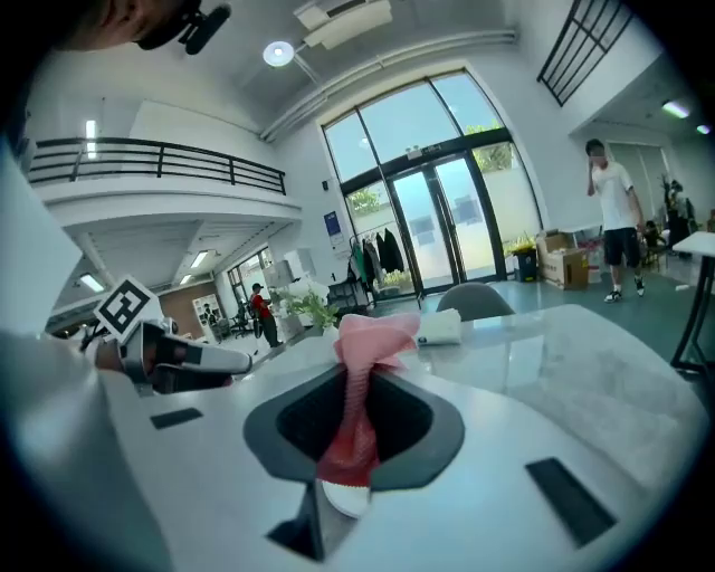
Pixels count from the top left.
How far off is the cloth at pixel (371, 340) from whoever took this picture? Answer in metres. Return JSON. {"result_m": 0.10}
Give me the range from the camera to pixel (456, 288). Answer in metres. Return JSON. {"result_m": 0.73}
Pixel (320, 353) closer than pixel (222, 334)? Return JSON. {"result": true}
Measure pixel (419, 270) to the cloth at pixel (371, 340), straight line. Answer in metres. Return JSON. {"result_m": 3.34}
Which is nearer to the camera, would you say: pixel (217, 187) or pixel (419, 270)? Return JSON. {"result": "pixel (217, 187)"}
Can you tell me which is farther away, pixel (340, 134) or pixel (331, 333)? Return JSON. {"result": "pixel (340, 134)"}
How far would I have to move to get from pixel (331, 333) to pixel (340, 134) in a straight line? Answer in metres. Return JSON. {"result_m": 4.27}
